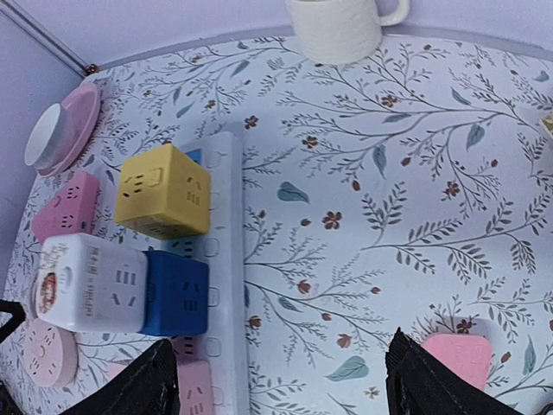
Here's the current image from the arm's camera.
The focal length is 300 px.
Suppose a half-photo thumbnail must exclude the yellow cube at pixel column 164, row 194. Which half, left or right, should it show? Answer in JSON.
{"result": "right"}
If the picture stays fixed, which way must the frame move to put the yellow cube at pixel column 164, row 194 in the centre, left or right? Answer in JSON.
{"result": "left"}
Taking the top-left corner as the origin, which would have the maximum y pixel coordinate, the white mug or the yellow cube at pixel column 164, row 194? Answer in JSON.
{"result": "the yellow cube"}
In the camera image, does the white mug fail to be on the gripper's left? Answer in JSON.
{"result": "yes"}
